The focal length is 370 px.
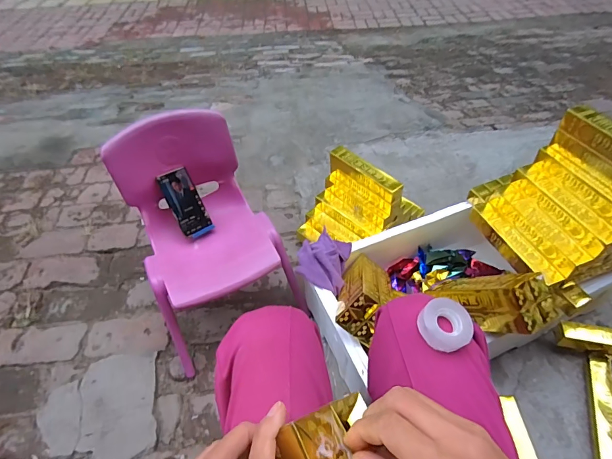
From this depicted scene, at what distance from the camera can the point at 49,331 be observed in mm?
1008

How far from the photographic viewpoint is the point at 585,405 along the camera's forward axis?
782 mm

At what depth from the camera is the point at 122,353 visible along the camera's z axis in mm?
964

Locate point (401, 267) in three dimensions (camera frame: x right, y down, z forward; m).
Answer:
(0.249, 0.100, 0.965)

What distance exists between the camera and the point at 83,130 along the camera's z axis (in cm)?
157.6

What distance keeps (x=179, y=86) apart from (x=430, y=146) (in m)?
1.387

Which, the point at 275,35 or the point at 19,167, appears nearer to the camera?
the point at 19,167

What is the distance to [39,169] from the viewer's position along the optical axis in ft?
4.610

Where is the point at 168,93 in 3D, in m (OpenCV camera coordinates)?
(-0.699, -0.696, 1.887)

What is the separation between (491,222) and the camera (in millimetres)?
823

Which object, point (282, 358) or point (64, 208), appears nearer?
point (282, 358)

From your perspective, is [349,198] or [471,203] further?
[349,198]

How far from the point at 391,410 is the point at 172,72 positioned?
2.377m

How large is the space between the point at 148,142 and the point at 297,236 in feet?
1.625

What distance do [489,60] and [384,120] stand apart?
0.908m

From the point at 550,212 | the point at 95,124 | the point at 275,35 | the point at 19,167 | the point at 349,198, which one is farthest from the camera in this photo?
the point at 275,35

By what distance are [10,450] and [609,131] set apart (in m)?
1.386

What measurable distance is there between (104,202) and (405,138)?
43.97 inches

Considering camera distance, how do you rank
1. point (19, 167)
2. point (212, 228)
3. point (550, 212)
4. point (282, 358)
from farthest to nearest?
point (19, 167), point (212, 228), point (550, 212), point (282, 358)

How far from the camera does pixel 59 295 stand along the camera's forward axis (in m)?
1.077

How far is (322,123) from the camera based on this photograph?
1.548 m

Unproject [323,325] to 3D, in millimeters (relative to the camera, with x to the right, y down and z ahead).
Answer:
(41, 224, 860)

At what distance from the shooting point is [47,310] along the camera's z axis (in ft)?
3.446
